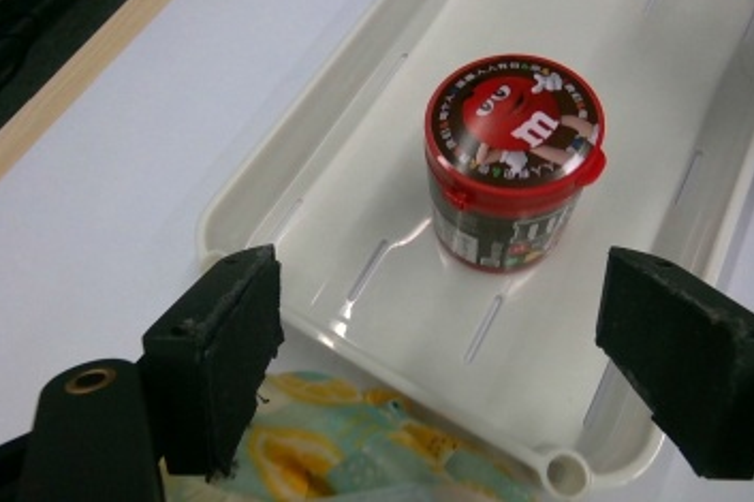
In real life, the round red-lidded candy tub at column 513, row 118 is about 9.1cm long.
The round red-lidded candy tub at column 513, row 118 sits 16.7cm from the camera.
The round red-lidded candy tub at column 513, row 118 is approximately 6.2cm in width.
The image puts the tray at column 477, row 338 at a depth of 21.7cm.
